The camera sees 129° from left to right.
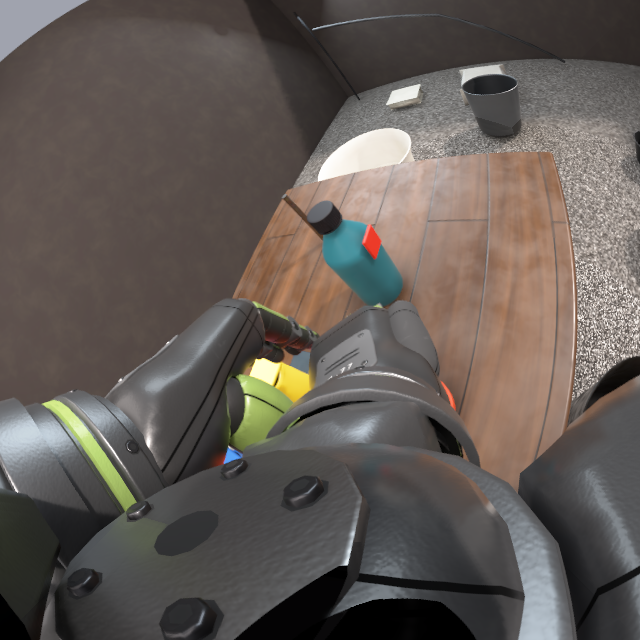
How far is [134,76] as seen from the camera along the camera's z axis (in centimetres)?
112.3

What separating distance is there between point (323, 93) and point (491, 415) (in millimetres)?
3531

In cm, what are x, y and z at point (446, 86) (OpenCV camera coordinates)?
(121.0, -223.3, 188.0)

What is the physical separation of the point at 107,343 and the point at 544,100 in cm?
347.4

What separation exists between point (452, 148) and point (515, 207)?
1.64 meters

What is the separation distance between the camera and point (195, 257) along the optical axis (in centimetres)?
180.4

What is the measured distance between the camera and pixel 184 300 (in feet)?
5.84

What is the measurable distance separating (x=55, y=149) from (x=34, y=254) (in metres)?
0.63

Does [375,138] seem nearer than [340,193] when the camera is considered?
No

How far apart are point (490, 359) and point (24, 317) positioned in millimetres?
1939

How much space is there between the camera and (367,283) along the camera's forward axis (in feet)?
1.15

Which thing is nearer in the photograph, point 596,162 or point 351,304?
point 351,304

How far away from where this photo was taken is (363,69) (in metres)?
2.42

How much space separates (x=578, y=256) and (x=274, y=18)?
3.51 m

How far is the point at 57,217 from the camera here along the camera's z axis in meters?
1.04

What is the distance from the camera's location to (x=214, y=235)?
189.4 cm

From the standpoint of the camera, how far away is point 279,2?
1699 mm

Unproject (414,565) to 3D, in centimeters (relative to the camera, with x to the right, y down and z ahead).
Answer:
(0.6, 1.6, 1.3)

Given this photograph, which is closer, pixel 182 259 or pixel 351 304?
pixel 351 304

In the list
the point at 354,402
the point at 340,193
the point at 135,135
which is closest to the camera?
the point at 354,402

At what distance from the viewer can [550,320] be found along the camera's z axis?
0.26m

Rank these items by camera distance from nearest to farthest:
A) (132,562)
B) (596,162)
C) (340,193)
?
(132,562)
(340,193)
(596,162)

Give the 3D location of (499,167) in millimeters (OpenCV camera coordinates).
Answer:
(310, -263, 374)
